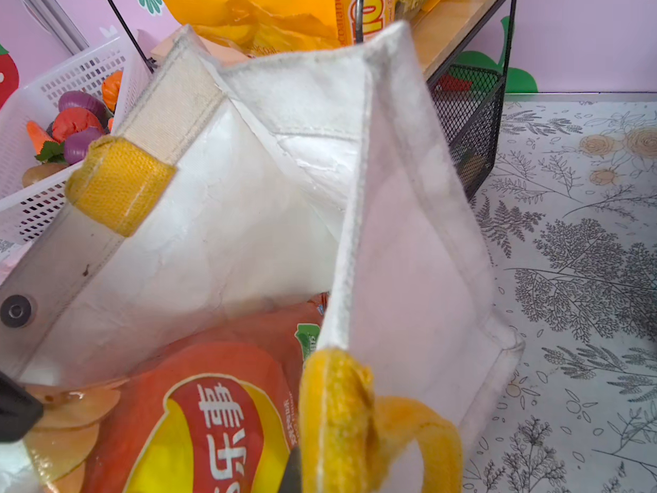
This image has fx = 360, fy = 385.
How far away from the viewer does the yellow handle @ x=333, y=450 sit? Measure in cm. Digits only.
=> 6.1
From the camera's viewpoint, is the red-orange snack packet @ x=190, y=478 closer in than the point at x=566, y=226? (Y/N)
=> Y
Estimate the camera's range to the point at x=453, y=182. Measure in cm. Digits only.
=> 12.1
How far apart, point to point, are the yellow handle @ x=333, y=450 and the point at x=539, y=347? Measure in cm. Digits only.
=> 26.6
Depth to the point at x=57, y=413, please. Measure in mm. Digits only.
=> 126
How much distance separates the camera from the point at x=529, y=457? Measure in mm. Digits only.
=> 235
